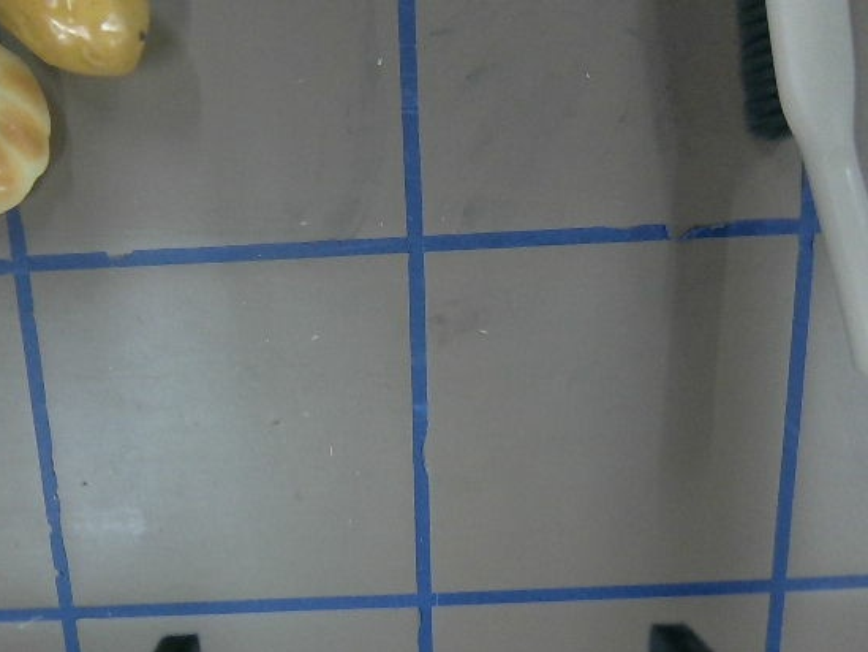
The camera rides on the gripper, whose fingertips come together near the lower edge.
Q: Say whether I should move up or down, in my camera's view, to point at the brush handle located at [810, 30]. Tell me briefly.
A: Nudge it up.
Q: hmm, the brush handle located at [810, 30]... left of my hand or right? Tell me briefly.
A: Right.
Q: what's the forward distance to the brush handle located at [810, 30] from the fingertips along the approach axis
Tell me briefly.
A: I'd say 23.8 centimeters.
